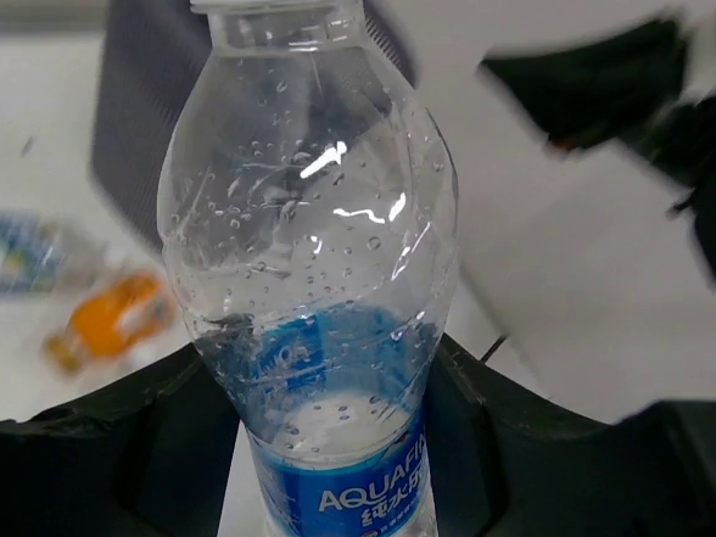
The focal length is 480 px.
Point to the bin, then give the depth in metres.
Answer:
(138, 115), 0.412 metres

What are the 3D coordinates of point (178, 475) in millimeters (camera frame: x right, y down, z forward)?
(-34, 39, 89)

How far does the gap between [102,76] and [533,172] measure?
0.587m

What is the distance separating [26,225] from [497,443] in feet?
1.592

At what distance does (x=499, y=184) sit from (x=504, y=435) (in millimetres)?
756

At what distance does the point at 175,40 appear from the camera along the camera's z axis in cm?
33.6

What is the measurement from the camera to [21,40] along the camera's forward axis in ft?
1.895

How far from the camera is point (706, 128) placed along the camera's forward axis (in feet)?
1.090

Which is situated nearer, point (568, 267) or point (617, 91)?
point (617, 91)

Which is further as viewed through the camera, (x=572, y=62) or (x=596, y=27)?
(x=596, y=27)

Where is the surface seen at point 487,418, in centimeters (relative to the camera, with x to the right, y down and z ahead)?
(2.1, 2.4, 7.7)

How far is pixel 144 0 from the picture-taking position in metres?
0.339

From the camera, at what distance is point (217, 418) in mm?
115

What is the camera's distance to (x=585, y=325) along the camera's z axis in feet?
2.524

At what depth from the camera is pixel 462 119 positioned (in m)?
0.776

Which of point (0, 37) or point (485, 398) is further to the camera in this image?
point (0, 37)

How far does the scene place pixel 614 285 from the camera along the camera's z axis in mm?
718

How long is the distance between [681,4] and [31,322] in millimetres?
783
